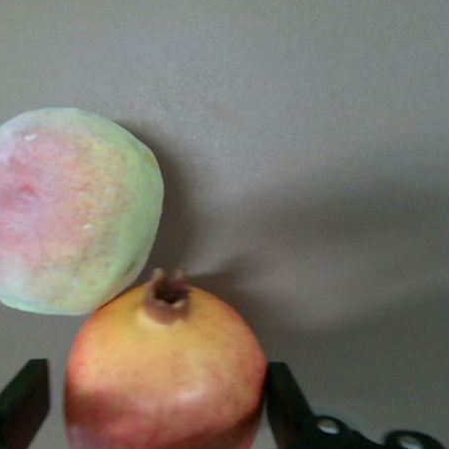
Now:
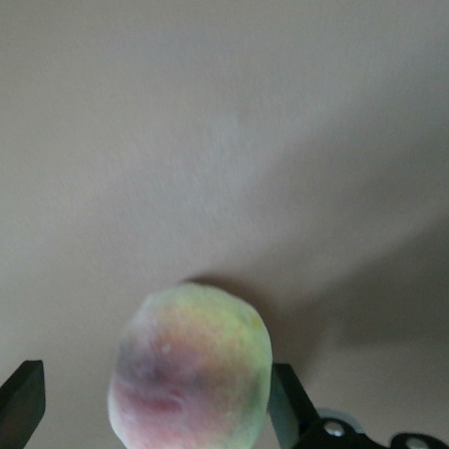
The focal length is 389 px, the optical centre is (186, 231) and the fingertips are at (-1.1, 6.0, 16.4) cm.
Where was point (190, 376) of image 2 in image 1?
[51, 171]
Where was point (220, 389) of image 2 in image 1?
[84, 194]
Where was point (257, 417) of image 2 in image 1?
[122, 248]
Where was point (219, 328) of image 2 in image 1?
[102, 136]
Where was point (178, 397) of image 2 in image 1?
[31, 194]
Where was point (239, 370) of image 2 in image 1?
[112, 182]
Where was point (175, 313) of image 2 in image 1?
[56, 115]
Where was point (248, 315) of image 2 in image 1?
[142, 149]
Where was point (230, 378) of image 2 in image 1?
[98, 185]
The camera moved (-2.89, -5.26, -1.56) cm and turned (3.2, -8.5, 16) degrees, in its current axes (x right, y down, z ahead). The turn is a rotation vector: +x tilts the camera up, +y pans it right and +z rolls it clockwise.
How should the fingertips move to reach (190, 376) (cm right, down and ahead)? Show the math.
In image 1: (51, 171)
Lens distortion: small
With the camera's turn undone = (51, 171) rotated by (-3.2, 8.5, -16) degrees = (105, 225)
Shift in y = 225 - 376 = -151 px
Pixels from centre = 225 - 231 = -6 px
Depth = (focal length * move down - pixels from centre * move ahead) / shift = (389 * (-5.26) - (-6) * (-1.56)) / (-151) = (-2046.14 - 9.36) / (-151) = -2055.5 / (-151) = 13.6 cm
Right of the camera = (x - centre x) * depth / focal length = (190 - 186) * 13.6 / 389 = 0.1 cm
Down from the camera = (y - centre y) * depth / focal length = (376 - 231) * 13.6 / 389 = 5.1 cm
Offset = (right, down, depth) - fingertips = (0.1, 5.1, 13.6) - (-1.1, 6.0, 16.4) = (1.2, -0.9, -2.8) cm
Between the fingers? maybe
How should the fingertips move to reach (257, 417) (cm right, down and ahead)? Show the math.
In image 1: (122, 248)
Lens distortion: small
With the camera's turn undone = (122, 248) rotated by (-3.2, 8.5, -16) degrees = (189, 278)
Shift in y = 278 - 417 = -139 px
Pixels from centre = 278 - 231 = 47 px
Depth = (focal length * move down - pixels from centre * move ahead) / shift = (389 * (-5.26) - 47 * (-1.56)) / (-139) = (-2046.14 - (-73.32)) / (-139) = -1972.82 / (-139) = 14.2 cm
Right of the camera = (x - centre x) * depth / focal length = (257 - 186) * 14.2 / 389 = 2.6 cm
Down from the camera = (y - centre y) * depth / focal length = (417 - 231) * 14.2 / 389 = 6.8 cm
Offset = (right, down, depth) - fingertips = (2.6, 6.8, 14.2) - (-1.1, 6.0, 16.4) = (3.7, 0.8, -2.2) cm
Between the fingers? maybe
